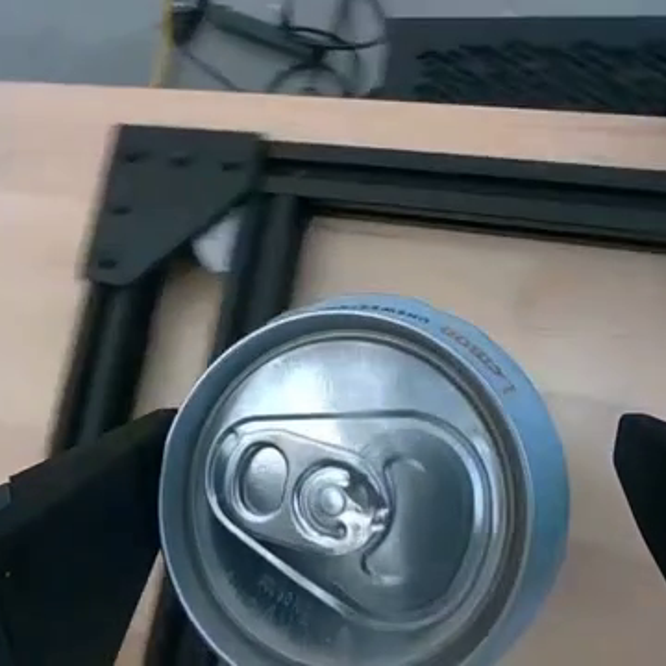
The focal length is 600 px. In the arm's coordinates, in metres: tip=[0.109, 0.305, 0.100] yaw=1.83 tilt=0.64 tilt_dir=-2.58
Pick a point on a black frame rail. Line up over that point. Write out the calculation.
Black frame rail: pixel (489, 193)
Spot straight below the gripper: (401, 442)
Error right in the image ≈ 0.021 m
Error up in the image ≈ 0.087 m
Image right, in the arm's axes = (cos(yaw), sin(yaw)) = (cos(1.83), sin(1.83)) = (-0.256, 0.967)
Image up, in the arm's axes = (-sin(yaw), cos(yaw)) = (-0.967, -0.256)
Move = error right × image right + error up × image up = 0.021 × (-0.256, 0.967) + 0.087 × (-0.967, -0.256) = (-0.090, -0.002) m
Goal = tip + move = (0.109, 0.305) + (-0.090, -0.002) = (0.019, 0.303) m
Length of the move = √((-0.090)² + (-0.002)²) = 0.090 m
Lined up to begin with (within 0.02 m)? 0.090 ≥ 0.02, so no
